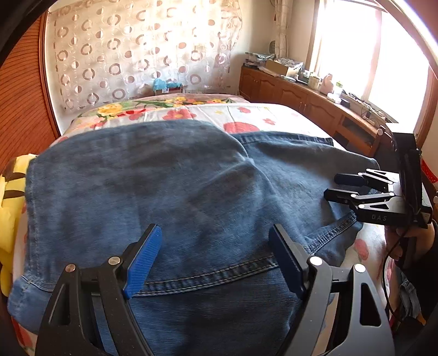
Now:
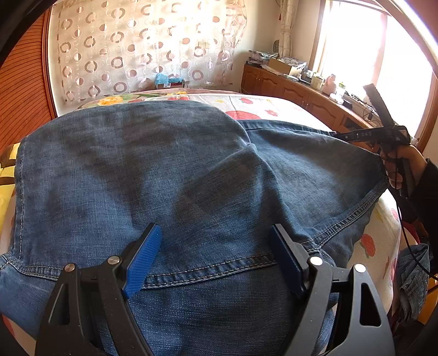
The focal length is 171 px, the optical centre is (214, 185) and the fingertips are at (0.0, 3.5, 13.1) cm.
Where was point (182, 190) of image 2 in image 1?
[187, 199]
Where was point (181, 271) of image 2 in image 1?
[188, 277]
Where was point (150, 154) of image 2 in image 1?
[156, 175]
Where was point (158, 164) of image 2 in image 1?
[165, 185]
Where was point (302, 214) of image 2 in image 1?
[297, 224]
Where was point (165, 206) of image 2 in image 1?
[171, 216]
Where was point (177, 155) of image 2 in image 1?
[181, 174]
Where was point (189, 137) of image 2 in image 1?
[190, 157]
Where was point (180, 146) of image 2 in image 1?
[182, 167]
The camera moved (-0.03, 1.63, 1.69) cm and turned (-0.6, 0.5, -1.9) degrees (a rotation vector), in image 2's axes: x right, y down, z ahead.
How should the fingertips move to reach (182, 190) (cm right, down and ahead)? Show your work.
In image 1: (187, 199)
Lens distortion: small
Without the rotation = (187, 199) rotated by (0.6, -0.5, 1.9) degrees = (185, 196)
Disparity in y = 196 - 190 = 6 px, too small to triangulate
Depth ≈ 13.5 cm
Right of the camera = (x - centre x) * depth / focal length = (182 - 214) * 13.5 / 171 = -2.5 cm
Down from the camera = (y - centre y) * depth / focal length = (190 - 185) * 13.5 / 171 = 0.4 cm
From the fingertips = (right, down, depth) - fingertips = (-2.5, 0.4, 13.5) - (0.0, 3.5, 13.1) = (-2.5, -3.1, 0.4) cm
Would the fingertips close on that exact spot? no
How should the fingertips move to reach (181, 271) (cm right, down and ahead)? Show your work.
In image 1: (188, 277)
Lens distortion: too large to triangulate
Depth ≈ 9.8 cm
Right of the camera ≈ -2.1 cm
Down from the camera ≈ 5.6 cm
From the fingertips = (right, down, depth) - fingertips = (-2.1, 5.6, 9.8) - (0.0, 3.5, 13.1) = (-2.1, 2.1, -3.3) cm
Would the fingertips close on that exact spot? maybe
